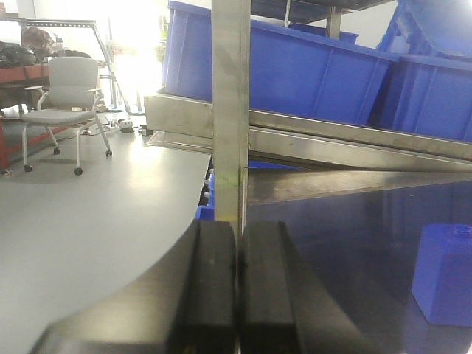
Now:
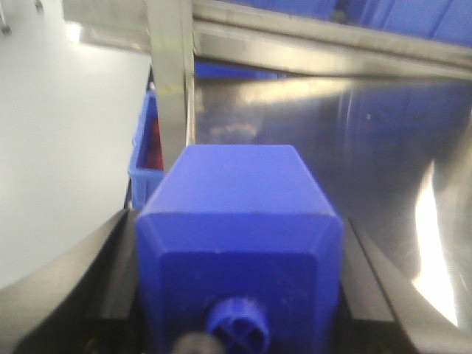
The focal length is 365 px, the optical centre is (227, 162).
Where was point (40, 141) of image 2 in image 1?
[94, 263]
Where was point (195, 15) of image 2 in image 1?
[250, 122]
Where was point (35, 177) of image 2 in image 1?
[86, 296]
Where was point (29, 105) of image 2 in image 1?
[90, 231]
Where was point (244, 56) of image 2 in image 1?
[292, 152]
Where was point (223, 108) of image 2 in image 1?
[275, 190]
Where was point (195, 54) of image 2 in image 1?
[250, 150]
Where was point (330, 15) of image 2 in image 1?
[365, 123]
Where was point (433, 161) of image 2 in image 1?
out of view
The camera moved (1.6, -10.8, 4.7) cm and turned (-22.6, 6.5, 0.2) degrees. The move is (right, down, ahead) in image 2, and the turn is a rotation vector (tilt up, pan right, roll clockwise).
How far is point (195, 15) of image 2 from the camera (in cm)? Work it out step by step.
Match in image 1: (250, 122)
Lens distortion: small
With the camera's turn undone = (250, 122) rotated by (22.6, -6.5, -0.2) degrees = (208, -39)
Shift in y = -39 − 15 = -54 px
Pixels from centre = -39 − 162 = -201 px
Depth = (focal length × move down − pixels from centre × move ahead) ÷ shift = (365 × (-10.8) − (-201) × 4.7) ÷ (-54) = (-3942 − (-944.7)) ÷ (-54) = -2997.3 ÷ (-54) = 55.5 cm
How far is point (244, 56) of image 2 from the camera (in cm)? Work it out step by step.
Match in image 1: (292, 152)
Lens distortion: small
With the camera's turn undone = (292, 152) rotated by (22.6, -6.5, -0.2) degrees = (253, -1)
Shift in y = -1 − 56 = -57 px
Pixels from centre = -1 − 162 = -163 px
Depth = (focal length × move down − pixels from centre × move ahead) ÷ shift = (365 × (-10.8) − (-163) × 4.7) ÷ (-57) = (-3942 − (-766.1)) ÷ (-57) = -3175.9 ÷ (-57) = 55.7 cm
